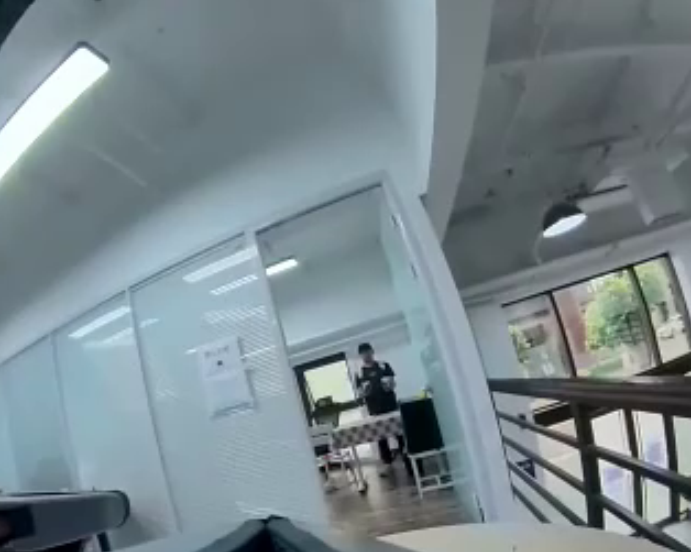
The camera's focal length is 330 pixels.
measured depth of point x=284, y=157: 2.335 m
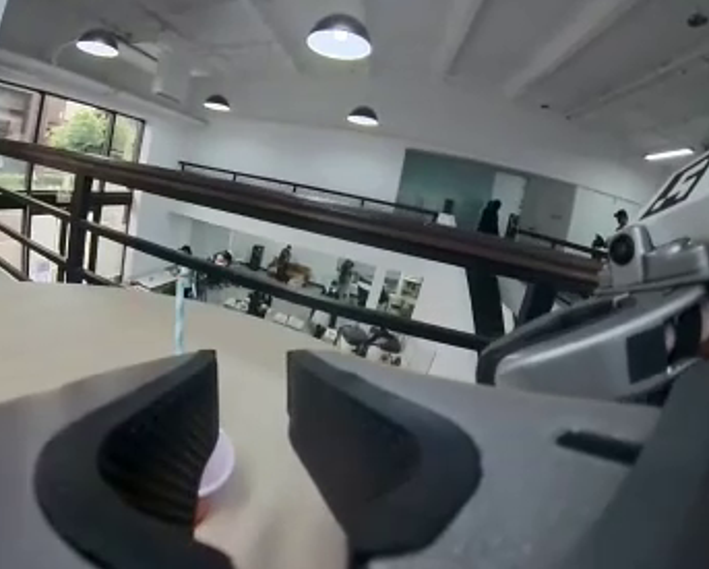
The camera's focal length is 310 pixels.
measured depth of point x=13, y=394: 0.209 m
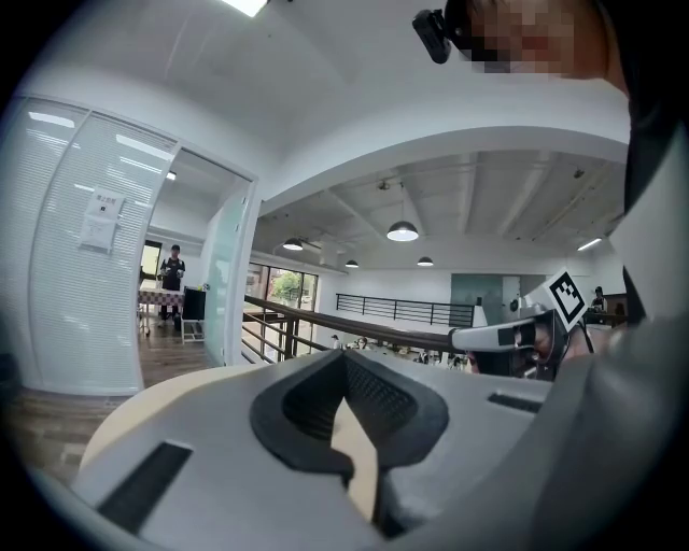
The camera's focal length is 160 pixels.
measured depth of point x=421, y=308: 6.235 m
